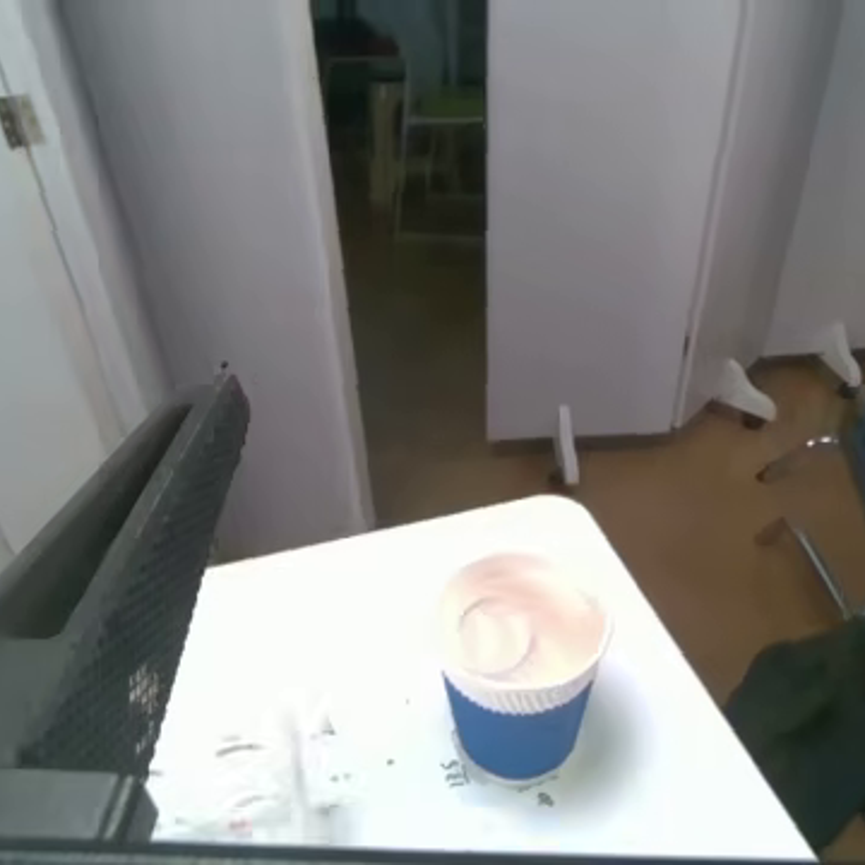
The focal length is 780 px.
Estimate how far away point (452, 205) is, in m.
2.702
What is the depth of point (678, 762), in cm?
37.0
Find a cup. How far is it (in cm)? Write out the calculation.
Location: (522, 621)
Endpoints: (476, 766), (544, 561)
Apparent size = sqrt((544 - 476)^2 + (766 - 561)^2) = 216 px
Physical size ≈ 9.9 cm
Distance = focal length * physical size / apparent size = 780 * 9.9 / 216 = 35.8 cm
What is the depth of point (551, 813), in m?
0.352
